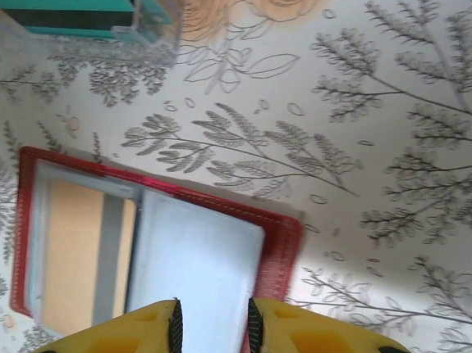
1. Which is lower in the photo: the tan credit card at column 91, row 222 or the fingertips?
the fingertips
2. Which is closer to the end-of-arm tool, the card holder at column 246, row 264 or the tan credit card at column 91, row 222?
the card holder
